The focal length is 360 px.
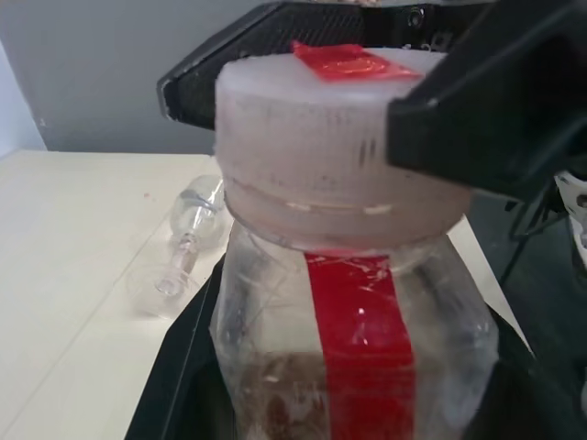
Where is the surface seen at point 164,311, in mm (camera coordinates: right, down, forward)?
(-126, 88, 347)

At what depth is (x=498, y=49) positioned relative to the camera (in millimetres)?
67

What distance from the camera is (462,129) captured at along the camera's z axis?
0.07 metres

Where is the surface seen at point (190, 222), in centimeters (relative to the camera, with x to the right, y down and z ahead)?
(-12.8, 0.3, 43.9)

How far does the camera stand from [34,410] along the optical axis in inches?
10.71

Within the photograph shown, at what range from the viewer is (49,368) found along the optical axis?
11.88 inches

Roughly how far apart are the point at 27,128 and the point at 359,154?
2.993 feet

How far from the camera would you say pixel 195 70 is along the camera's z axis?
7.1 cm

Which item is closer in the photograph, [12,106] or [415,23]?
[415,23]

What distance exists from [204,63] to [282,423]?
0.222ft

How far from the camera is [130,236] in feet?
1.47

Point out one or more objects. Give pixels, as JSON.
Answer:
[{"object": "glass", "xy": [189, 230]}]

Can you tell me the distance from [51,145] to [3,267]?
20.28 inches

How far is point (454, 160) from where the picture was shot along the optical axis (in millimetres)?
65

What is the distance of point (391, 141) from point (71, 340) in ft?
1.19

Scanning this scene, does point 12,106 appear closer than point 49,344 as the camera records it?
No

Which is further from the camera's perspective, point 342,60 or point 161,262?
point 161,262

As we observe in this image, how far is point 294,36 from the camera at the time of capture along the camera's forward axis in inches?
3.19
